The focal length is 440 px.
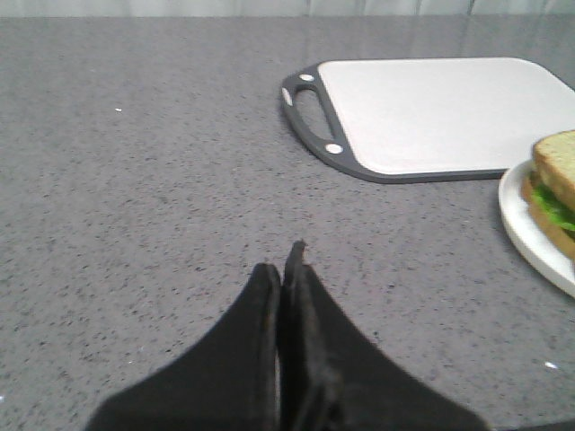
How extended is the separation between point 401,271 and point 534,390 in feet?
0.345

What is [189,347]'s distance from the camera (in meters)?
0.268

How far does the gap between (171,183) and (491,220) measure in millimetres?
273

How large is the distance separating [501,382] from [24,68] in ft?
1.914

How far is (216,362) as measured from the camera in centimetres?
7.2

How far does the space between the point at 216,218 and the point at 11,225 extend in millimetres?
155

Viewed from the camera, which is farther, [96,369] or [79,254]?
[79,254]

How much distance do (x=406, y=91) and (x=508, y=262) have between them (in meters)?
0.259

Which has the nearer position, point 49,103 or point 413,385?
point 413,385

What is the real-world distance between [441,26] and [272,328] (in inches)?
28.44

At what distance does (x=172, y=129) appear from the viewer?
17.72 inches

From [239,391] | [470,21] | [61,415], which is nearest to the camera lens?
[239,391]

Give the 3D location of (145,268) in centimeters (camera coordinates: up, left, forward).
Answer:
(-5.1, 10.1, 31.4)

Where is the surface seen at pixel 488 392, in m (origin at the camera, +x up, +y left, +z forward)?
(-0.113, -0.115, 0.255)

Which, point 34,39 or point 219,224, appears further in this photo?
point 34,39

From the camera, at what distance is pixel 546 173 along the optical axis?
34.8 centimetres

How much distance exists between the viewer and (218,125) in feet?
1.508

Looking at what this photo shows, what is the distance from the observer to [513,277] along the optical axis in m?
0.322

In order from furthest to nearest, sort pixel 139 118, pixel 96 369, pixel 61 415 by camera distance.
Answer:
1. pixel 139 118
2. pixel 96 369
3. pixel 61 415

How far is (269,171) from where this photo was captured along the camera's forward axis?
1.331ft

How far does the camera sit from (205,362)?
7.2cm

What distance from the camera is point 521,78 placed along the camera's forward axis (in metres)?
0.557

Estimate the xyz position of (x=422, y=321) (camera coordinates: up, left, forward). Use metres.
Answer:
(-0.082, -0.088, 0.291)
